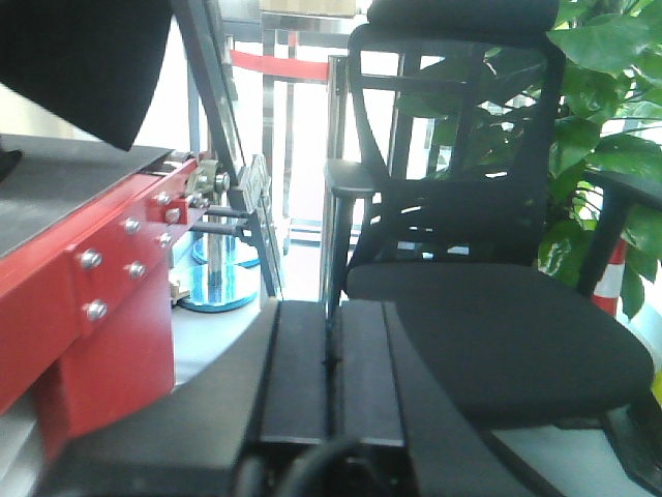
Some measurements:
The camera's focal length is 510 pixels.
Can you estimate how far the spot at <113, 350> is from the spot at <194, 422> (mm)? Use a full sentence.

The real-world distance between the spot at <194, 422> and the spot at <113, 350> is approximately 542 millimetres.

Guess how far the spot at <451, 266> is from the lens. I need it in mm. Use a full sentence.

In this image, the depth of the spot at <451, 266> is roughly 1144 millimetres.

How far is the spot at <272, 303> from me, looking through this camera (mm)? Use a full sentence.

The estimated depth of the spot at <272, 303> from the camera is 111 millimetres.

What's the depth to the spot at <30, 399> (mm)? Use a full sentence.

The spot at <30, 399> lies at roughly 464 millimetres from the camera.

